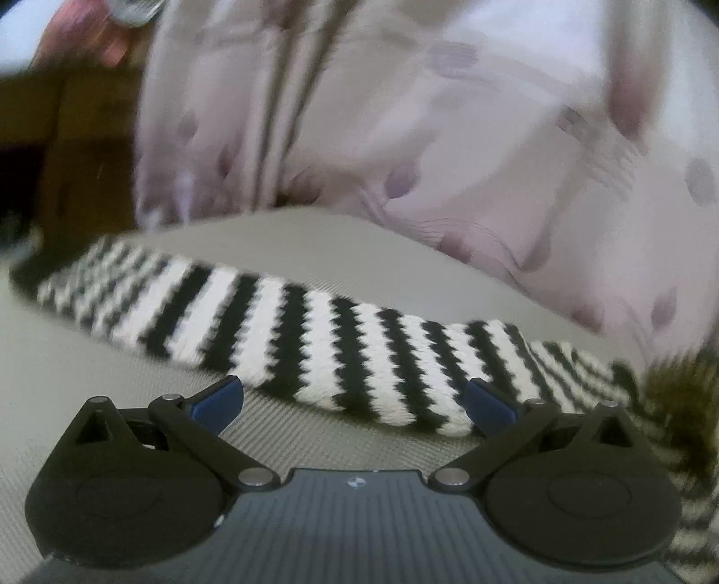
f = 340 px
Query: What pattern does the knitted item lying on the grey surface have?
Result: It has alternating black and white stripes.
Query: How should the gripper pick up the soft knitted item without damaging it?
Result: Pinch a fold of the fabric gently and lift slowly so the knit doesn't snag or stretch.
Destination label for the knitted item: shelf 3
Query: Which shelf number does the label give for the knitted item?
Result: Shelf 3
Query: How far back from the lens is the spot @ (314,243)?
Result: The distance between the lens and the spot @ (314,243) is 379 mm.
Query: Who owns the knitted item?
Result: The photo can't tell.
